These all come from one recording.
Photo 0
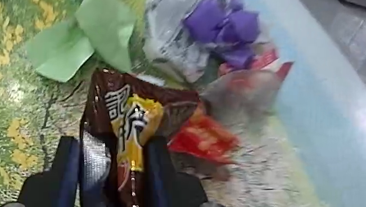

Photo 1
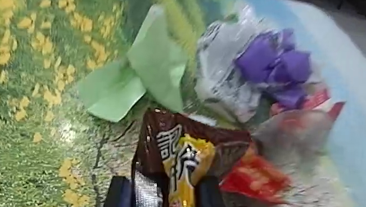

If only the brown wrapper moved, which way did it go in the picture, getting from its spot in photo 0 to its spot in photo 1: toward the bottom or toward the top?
toward the bottom
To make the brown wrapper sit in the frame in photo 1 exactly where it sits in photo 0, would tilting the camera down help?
yes
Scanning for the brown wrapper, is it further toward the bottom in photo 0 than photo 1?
no
